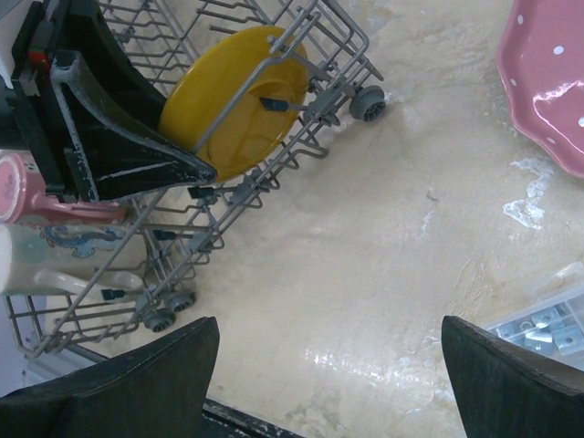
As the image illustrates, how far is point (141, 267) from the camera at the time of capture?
0.510 m

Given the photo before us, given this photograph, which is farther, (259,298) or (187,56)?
(187,56)

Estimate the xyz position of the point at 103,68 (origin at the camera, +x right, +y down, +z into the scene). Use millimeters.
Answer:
(-114, -91, 254)

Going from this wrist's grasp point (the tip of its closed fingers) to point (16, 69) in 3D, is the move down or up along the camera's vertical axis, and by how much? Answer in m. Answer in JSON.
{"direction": "up", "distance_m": 0.110}

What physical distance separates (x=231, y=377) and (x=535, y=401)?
1.459ft

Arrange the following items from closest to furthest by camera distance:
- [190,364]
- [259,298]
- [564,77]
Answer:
1. [190,364]
2. [564,77]
3. [259,298]

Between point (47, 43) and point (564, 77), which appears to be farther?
point (564, 77)

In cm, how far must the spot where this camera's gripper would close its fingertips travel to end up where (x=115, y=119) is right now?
17.1

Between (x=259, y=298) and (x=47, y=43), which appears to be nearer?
(x=47, y=43)

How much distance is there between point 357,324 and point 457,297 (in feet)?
0.335

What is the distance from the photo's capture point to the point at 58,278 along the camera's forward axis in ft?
1.449

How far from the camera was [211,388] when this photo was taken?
0.492m

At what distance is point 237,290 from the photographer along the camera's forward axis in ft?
1.563

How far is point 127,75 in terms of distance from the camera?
261 millimetres

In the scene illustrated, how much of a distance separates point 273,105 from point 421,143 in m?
0.142

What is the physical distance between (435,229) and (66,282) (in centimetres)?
38.5

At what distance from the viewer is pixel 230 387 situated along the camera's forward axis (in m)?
0.474

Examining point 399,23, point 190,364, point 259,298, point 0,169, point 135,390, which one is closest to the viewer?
point 135,390

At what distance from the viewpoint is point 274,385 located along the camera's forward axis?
0.437 m

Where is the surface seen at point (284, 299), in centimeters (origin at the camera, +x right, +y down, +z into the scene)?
(-0.8, 8.9, 43.7)

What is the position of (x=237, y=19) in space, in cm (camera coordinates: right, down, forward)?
(-6.6, -24.7, 50.1)

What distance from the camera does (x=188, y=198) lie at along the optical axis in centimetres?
53.6

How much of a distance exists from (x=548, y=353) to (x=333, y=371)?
20.5 cm

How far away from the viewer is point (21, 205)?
0.481 metres

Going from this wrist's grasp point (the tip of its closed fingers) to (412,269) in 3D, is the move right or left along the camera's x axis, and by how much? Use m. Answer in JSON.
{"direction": "right", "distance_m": 0.098}

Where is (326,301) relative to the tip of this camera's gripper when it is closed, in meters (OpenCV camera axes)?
(0.023, 0.047, 0.260)

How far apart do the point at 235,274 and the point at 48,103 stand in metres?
0.294
